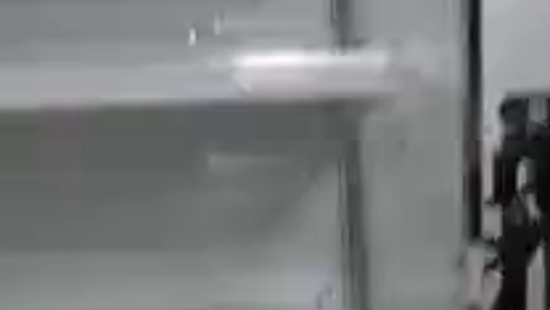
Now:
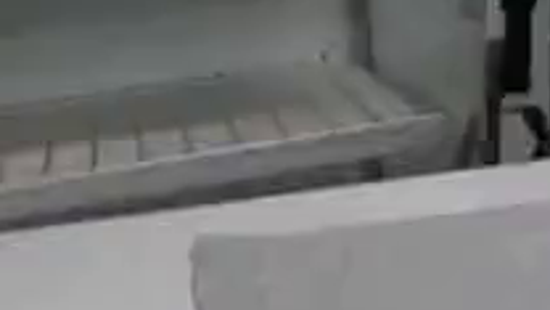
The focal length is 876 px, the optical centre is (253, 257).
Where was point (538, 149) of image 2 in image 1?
out of view
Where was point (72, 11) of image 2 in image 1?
[77, 238]
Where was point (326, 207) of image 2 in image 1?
out of view
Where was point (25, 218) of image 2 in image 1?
out of view
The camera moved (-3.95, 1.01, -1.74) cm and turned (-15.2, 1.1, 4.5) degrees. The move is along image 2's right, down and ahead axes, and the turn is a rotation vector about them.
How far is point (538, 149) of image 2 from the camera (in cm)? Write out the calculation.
Same point in image 1: out of view, so can't triangulate
Depth by eye ≈ 125.6 cm
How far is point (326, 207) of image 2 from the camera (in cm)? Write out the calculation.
Same point in image 1: out of view, so can't triangulate
Depth by eye ≈ 66.7 cm
